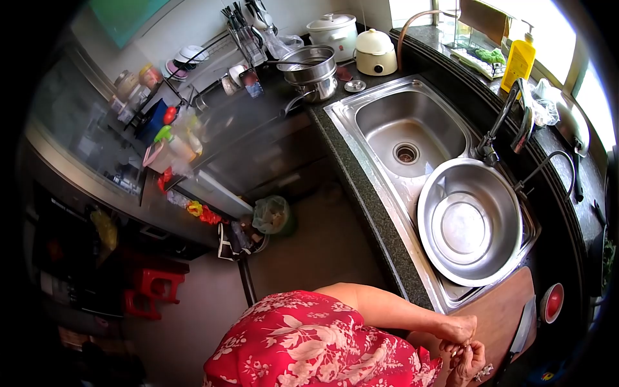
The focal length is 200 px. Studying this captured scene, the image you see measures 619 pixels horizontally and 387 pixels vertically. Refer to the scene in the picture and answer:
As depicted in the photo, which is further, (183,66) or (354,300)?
(183,66)

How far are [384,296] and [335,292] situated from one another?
0.297 feet

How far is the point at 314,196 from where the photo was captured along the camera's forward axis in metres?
1.429

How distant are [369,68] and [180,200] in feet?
3.950

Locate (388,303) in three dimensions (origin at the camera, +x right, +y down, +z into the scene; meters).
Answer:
(0.115, 0.181, 0.281)

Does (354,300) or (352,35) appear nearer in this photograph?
(354,300)

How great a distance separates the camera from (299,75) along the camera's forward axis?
60.1 centimetres

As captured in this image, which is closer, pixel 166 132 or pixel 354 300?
pixel 354 300

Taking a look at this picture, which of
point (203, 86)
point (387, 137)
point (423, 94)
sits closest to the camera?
point (423, 94)

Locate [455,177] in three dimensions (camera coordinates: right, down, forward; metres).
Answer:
(0.397, -0.053, 0.479)

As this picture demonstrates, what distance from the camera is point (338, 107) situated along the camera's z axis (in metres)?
0.676

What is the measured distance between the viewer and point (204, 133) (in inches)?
32.89

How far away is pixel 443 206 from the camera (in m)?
0.505

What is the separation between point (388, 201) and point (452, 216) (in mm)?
217

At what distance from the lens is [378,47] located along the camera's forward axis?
0.594 m

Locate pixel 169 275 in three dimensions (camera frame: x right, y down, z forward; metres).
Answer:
(-1.587, 0.846, 1.519)

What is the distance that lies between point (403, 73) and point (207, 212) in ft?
4.383

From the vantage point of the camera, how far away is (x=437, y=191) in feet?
1.622

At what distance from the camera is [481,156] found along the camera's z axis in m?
0.455

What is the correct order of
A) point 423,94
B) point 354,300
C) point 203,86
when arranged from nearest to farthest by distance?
point 354,300 < point 423,94 < point 203,86

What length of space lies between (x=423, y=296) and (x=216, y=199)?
118.7 cm

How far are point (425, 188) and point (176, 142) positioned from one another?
3.265 ft

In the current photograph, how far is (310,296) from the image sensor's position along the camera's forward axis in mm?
232
